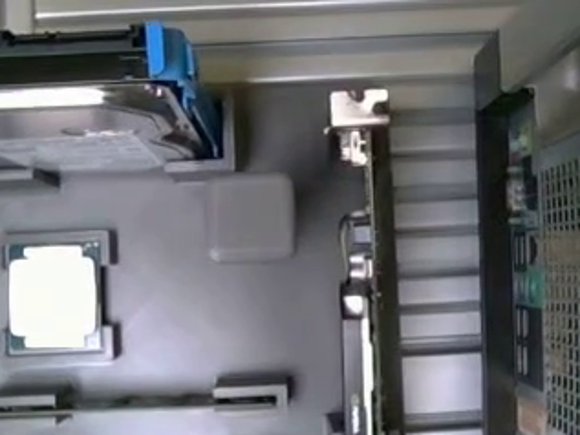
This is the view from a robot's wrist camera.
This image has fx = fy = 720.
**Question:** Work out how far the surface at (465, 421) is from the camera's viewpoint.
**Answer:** 0.368 m

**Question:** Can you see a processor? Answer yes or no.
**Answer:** Yes

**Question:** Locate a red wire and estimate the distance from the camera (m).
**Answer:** Not in frame

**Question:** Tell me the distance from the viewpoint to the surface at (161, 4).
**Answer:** 0.384 m

